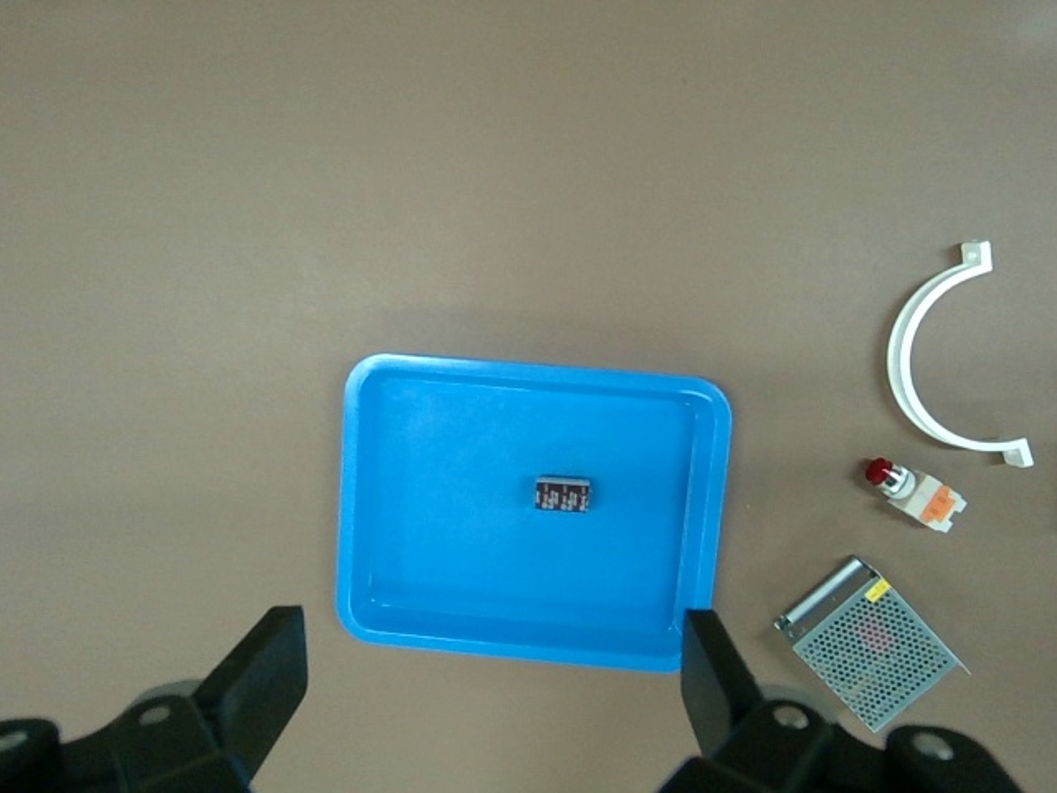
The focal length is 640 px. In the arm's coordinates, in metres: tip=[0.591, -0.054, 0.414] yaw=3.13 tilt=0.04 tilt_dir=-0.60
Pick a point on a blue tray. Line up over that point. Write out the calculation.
Blue tray: pixel (453, 562)
Going straight down, the gripper lands at: (540, 442)
Error right in the image ≈ -0.084 m
Error up in the image ≈ -0.112 m
Image right, in the arm's axes = (cos(yaw), sin(yaw)) = (cos(3.13), sin(3.13)) = (-1.000, 0.012)
Image up, in the arm's axes = (-sin(yaw), cos(yaw)) = (-0.012, -1.000)
Move = error right × image right + error up × image up = -0.084 × (-1.000, 0.012) + (-0.112) × (-0.012, -1.000) = (0.085, 0.111) m
Goal = tip + move = (0.591, -0.054) + (0.085, 0.111) = (0.676, 0.057) m
Distance to move = √(0.085² + 0.111²) = 0.140 m
Lined up before the move (within 0.02 m)? 0.140 ≥ 0.02, so no
